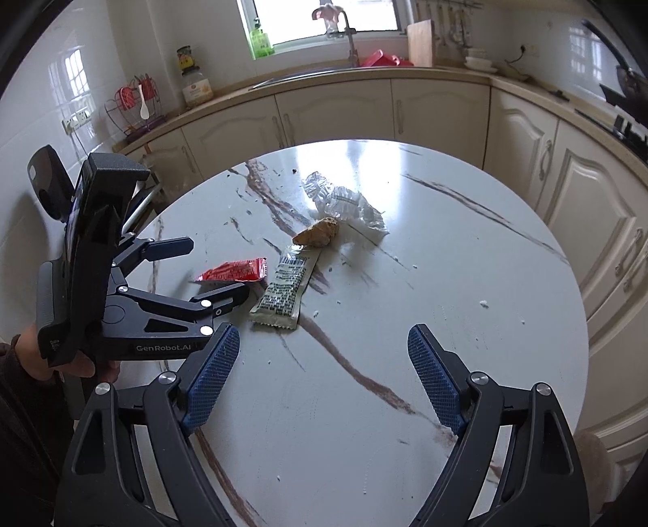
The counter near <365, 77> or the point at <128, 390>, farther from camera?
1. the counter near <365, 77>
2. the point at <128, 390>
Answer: 1.
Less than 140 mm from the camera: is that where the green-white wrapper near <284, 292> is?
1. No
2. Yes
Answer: 1.
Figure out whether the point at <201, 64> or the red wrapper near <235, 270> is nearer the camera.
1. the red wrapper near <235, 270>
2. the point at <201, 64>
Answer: 1.
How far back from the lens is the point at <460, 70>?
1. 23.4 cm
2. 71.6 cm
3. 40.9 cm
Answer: 2.
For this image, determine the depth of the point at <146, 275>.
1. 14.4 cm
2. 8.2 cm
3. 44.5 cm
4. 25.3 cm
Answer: 4.
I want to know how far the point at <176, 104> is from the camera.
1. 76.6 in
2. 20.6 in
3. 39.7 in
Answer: 3.
